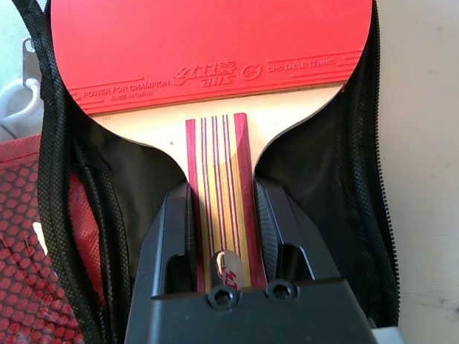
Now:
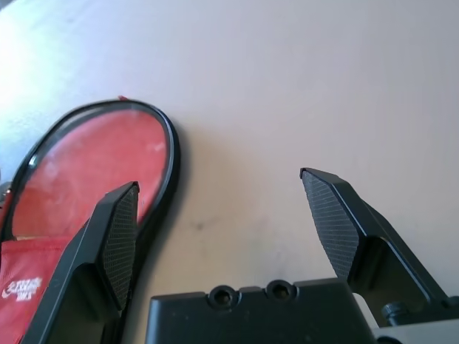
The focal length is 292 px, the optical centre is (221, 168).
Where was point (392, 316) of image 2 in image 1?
on the gripper
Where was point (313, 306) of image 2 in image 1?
on the gripper
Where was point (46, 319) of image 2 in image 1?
on the gripper
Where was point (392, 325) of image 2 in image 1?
on the gripper
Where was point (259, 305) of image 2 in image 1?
on the gripper
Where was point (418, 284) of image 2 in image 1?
on the gripper
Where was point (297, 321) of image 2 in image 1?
on the gripper
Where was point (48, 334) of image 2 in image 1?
on the gripper
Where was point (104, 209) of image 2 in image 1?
on the gripper
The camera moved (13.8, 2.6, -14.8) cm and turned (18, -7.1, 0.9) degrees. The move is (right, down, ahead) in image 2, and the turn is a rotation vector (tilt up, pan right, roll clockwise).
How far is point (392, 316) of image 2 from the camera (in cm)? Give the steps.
In image 1: it moves with the camera, so can't triangulate
Estimated depth ≈ 6.8 cm
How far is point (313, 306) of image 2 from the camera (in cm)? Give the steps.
In image 1: it moves with the camera, so can't triangulate
Estimated depth ≈ 6.1 cm
